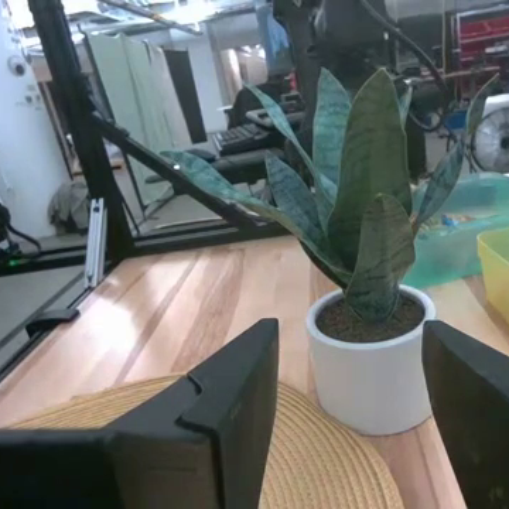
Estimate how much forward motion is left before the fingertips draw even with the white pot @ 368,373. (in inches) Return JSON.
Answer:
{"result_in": 6.2}
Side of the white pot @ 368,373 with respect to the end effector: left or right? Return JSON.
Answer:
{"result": "right"}
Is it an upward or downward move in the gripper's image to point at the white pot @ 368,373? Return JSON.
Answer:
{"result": "down"}
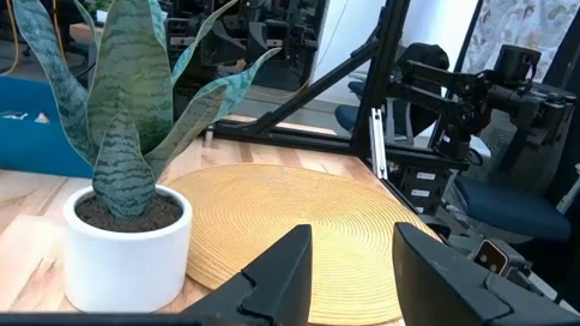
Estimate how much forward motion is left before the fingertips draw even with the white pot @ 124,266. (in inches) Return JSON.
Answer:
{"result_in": 5.8}
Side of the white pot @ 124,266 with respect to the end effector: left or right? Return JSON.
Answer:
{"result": "left"}
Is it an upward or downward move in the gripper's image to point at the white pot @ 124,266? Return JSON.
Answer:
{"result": "down"}
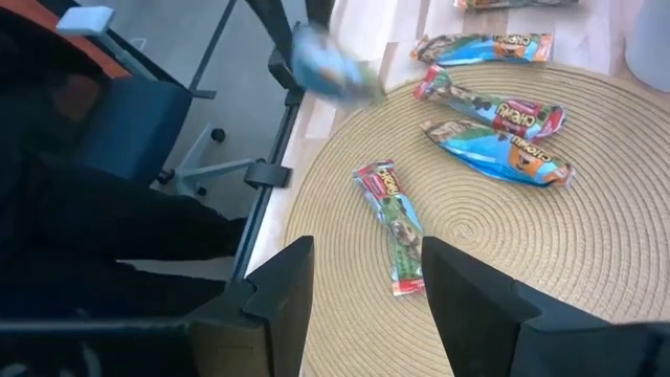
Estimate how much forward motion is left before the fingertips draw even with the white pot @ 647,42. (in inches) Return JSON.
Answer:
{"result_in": 7.5}
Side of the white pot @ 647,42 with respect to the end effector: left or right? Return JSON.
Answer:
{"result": "right"}
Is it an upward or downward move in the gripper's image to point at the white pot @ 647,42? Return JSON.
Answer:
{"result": "up"}
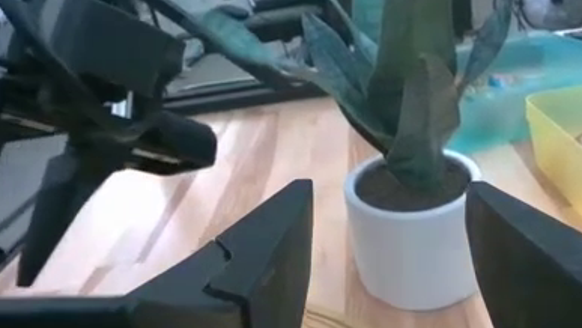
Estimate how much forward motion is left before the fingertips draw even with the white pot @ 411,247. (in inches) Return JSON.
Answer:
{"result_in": 6.2}
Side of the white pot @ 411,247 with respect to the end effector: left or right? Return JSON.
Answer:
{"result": "right"}
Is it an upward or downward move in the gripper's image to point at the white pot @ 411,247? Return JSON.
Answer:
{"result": "down"}
